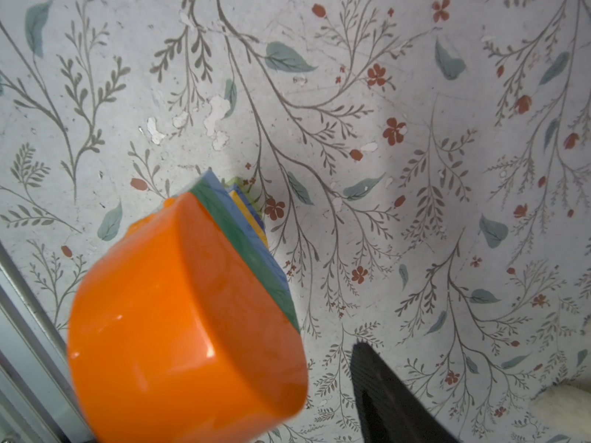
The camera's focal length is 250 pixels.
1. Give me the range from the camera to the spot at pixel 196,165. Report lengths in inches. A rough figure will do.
6 in.
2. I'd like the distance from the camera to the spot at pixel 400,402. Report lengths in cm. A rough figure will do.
7 cm.
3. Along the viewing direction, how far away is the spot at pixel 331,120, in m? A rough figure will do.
0.17 m.
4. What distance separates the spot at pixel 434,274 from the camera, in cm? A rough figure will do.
22 cm.
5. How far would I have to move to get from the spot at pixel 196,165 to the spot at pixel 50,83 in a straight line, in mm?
90 mm.
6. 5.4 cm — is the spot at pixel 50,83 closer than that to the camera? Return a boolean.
False
